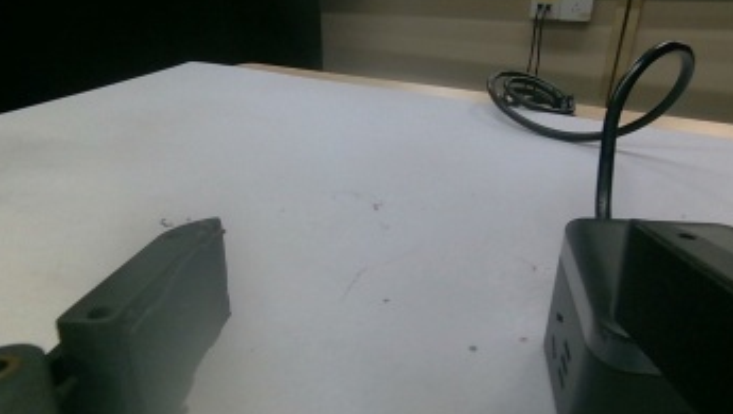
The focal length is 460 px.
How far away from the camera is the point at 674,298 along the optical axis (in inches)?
2.76

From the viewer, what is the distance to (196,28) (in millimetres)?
1086

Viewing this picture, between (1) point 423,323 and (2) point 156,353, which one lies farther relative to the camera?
(1) point 423,323

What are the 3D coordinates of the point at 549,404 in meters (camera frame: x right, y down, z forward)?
(0.064, 0.070, 0.160)

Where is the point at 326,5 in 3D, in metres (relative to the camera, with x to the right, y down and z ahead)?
(-0.148, -0.747, 1.713)

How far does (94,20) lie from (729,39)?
1.457m

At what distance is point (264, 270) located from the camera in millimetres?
237

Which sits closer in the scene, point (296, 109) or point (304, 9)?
point (296, 109)

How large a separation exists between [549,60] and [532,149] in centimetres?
120.9

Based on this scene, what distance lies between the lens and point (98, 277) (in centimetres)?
24.0

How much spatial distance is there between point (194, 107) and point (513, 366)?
0.424 m

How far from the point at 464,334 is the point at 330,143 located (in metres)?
0.229

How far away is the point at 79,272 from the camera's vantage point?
24.3 centimetres

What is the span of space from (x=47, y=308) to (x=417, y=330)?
17.4 cm

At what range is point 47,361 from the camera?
0.204ft

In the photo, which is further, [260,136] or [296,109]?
[296,109]

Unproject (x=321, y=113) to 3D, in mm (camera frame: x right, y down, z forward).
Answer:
(-42, -90, 447)

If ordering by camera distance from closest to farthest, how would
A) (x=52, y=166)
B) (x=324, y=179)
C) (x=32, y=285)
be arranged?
(x=32, y=285), (x=324, y=179), (x=52, y=166)

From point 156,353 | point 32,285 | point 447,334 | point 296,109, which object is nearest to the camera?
point 156,353

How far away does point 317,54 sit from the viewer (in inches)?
57.25

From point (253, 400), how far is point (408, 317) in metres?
0.072

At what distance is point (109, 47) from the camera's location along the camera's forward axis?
3.021 ft

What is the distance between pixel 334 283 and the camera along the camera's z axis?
22.5 centimetres
